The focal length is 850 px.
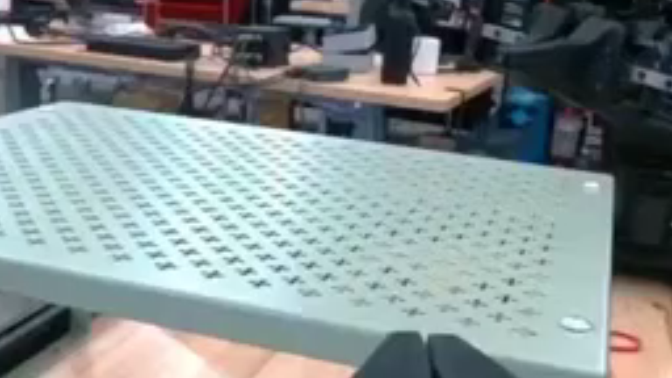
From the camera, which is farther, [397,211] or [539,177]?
[539,177]

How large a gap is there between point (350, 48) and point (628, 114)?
174.0 centimetres

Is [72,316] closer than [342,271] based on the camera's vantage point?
No

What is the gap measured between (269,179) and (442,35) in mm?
2149

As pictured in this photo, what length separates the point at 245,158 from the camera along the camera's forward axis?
1.392ft

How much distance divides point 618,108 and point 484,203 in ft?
0.834

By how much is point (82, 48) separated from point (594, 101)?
1.956 meters

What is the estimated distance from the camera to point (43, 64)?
253.1 centimetres

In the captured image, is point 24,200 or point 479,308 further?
point 24,200

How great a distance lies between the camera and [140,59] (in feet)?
7.233

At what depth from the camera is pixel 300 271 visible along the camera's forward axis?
0.275 m

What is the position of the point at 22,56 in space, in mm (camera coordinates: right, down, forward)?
(-824, -346, 2265)

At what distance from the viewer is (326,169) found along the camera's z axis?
0.417 m

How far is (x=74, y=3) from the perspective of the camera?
2.811 metres

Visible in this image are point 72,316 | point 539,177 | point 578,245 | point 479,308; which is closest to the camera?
point 479,308

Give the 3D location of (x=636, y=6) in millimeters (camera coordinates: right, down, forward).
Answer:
(204, -123, 578)

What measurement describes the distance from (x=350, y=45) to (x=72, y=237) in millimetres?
2037

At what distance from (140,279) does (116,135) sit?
0.216 m

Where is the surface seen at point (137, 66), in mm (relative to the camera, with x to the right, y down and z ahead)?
(-502, -307, 2184)

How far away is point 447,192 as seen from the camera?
0.387m

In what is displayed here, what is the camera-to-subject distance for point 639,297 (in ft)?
2.235

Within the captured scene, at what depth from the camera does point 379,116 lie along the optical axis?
2.087 meters

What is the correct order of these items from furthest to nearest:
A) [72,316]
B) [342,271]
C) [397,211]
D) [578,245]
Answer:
1. [72,316]
2. [397,211]
3. [578,245]
4. [342,271]
